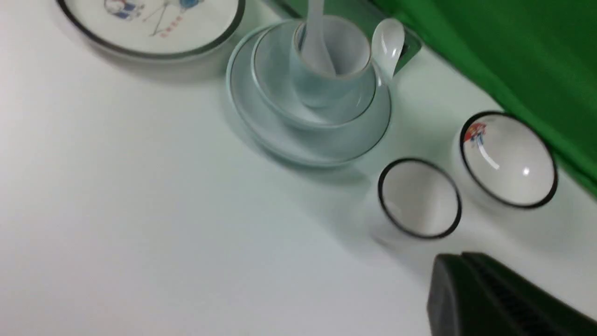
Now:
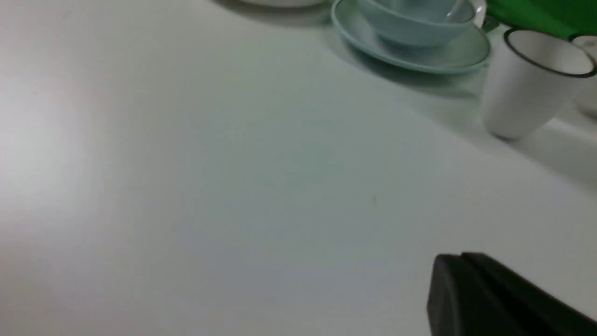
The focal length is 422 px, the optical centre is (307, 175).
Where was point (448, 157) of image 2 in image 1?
[321, 275]
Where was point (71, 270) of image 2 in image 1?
out of view
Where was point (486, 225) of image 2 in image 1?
out of view
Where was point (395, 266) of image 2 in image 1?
out of view
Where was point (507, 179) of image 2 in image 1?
[371, 296]
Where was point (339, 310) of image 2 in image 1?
out of view
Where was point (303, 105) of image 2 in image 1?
[186, 222]
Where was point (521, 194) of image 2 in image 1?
[378, 313]
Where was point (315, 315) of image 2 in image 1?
out of view
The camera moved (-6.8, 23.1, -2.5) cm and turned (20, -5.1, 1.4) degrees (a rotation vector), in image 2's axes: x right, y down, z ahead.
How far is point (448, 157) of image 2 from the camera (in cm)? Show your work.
Match in image 1: (321, 275)
Lens distortion: small
With the camera's turn undone = (321, 275) rotated by (-20, 5.1, -1.4) degrees = (370, 453)
Parallax in y = 453 − 157 = 296 px
Pixels from centre = 453 − 175 = 278 px
Depth = (focal length × move down − pixels from centre × move ahead) / parallax = (422 × 23.1 − 278 × (-2.5)) / 296 = (9748.2 − (-695)) / 296 = 10443.2 / 296 = 35.3 cm
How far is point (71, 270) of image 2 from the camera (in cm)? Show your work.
Match in image 1: out of view, so can't triangulate
Depth ≈ 22.3 cm
